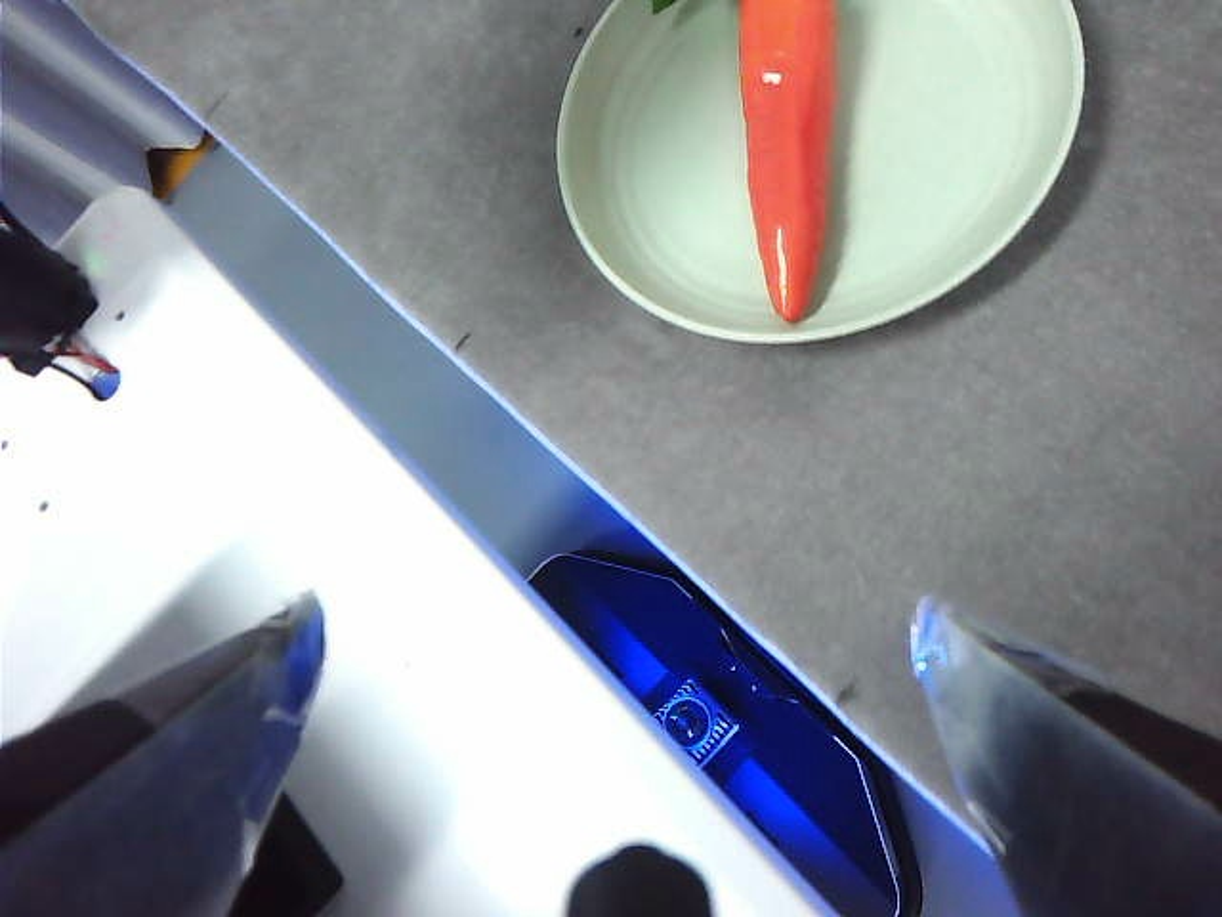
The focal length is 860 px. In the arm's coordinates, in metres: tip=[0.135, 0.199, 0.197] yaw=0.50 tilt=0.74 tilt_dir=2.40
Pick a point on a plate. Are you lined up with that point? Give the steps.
Plate: pixel (961, 90)
Spot straight below the gripper: (769, 692)
Gap right in the picture: about 0.085 m
Gap up in the picture: about 0.222 m
Picture right, in the arm's axes = (cos(yaw), sin(yaw)) = (cos(0.50), sin(0.50)) = (0.878, 0.479)
Picture up, in the arm's axes = (-sin(yaw), cos(yaw)) = (-0.479, 0.878)
Move = gap right * picture right + gap up * picture up = 0.085 * (0.878, 0.479) + 0.222 * (-0.479, 0.878) = (-0.032, 0.236) m
New position = tip + move = (0.135, 0.199) + (-0.032, 0.236) = (0.103, 0.435) m
Length of the move = sqrt((-0.032)^2 + 0.236^2) = 0.238 m
Lined up (within 0.02 m)? 0.238 >= 0.02, so no
